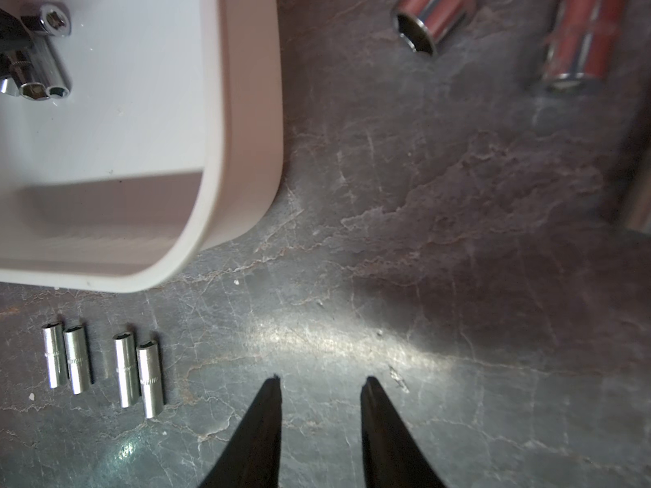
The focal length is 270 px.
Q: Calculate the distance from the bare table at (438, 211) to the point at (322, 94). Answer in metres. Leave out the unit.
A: 0.073
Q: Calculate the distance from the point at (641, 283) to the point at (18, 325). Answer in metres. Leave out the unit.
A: 0.414
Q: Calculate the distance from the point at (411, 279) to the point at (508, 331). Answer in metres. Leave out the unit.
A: 0.043
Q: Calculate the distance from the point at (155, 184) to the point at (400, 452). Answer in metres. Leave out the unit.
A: 0.174
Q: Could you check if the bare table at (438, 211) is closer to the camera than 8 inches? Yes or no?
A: Yes.
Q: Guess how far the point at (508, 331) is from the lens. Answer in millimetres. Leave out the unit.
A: 118
